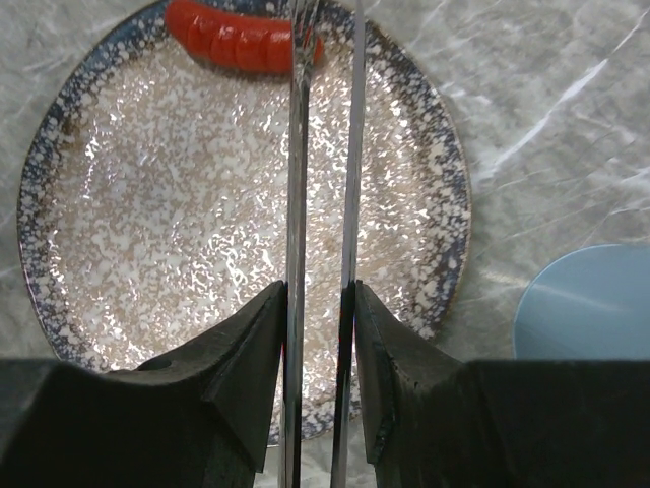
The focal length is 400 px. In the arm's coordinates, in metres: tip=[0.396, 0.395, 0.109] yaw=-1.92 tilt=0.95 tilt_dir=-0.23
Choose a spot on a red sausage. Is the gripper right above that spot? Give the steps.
Red sausage: pixel (239, 41)
Where the gripper would land: (348, 282)
Offset right in the image ≈ -0.057 m
Offset up in the image ≈ 0.134 m
Image right, in the arm's axes = (cos(yaw), sin(yaw)) = (cos(-1.92), sin(-1.92)) = (-0.342, -0.940)
Image up, in the arm's axes = (-sin(yaw), cos(yaw)) = (0.940, -0.342)
Move = offset right × image right + offset up × image up = -0.057 × (-0.342, -0.940) + 0.134 × (0.940, -0.342) = (0.145, 0.008) m
Goal = tip + move = (0.396, 0.395) + (0.145, 0.008) = (0.541, 0.403) m
Length of the move = √(0.145² + 0.008²) = 0.145 m
Lined up (within 0.02 m)? 0.145 ≥ 0.02, so no
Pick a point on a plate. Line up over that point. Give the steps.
Plate: pixel (447, 183)
Where the gripper would land: (348, 282)
Offset right in the image ≈ 0.055 m
Offset up in the image ≈ 0.054 m
Image right, in the arm's axes = (cos(yaw), sin(yaw)) = (cos(-1.92), sin(-1.92)) = (-0.342, -0.940)
Image up, in the arm's axes = (-sin(yaw), cos(yaw)) = (0.940, -0.342)
Move = offset right × image right + offset up × image up = 0.055 × (-0.342, -0.940) + 0.054 × (0.940, -0.342) = (0.032, -0.070) m
Goal = tip + move = (0.396, 0.395) + (0.032, -0.070) = (0.428, 0.325) m
Length of the move = √(0.032² + (-0.070)²) = 0.077 m
Lined up to begin with (within 0.02 m)? 0.077 ≥ 0.02, so no
